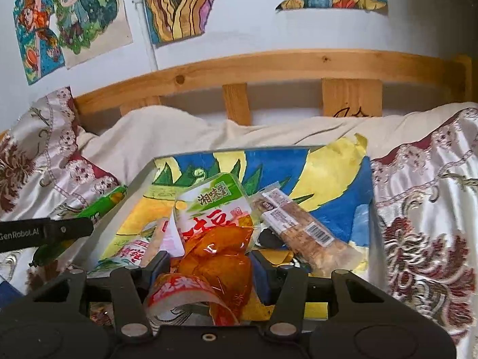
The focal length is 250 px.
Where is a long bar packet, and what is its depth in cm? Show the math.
Position in the image: (298, 229)
Edges: (290, 249), (315, 218)
Span in pixels = √((315 − 290)² + (249 − 218)²) = 40 px
Physical span ≈ 4.0 cm
Depth = focal length × physical span ÷ span in pixels = 250 × 4.0 ÷ 40 = 25.0 cm
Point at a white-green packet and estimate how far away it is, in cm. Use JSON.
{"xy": [134, 249], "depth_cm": 27.6}
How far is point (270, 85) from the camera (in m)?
0.445
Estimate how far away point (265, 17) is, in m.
0.411
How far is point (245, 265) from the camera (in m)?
0.124
